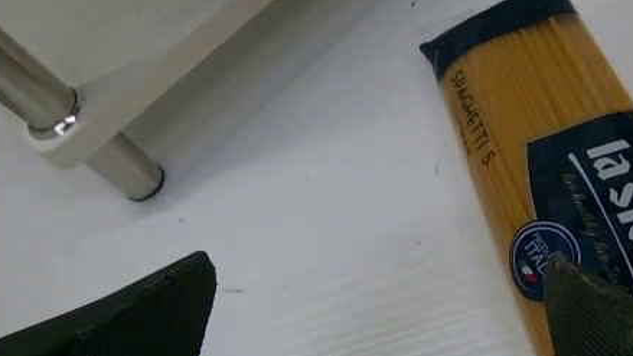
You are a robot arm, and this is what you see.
Prompt: Suppose the image is cut in two down the middle and only the right piece is saved. Is the spaghetti packet at pixel (576, 178) in the saved piece?
Response: Yes

Prompt: If this photo were mirrored horizontally, on which side of the spaghetti packet at pixel (576, 178) would the gripper appear, left or right?
Response: Right

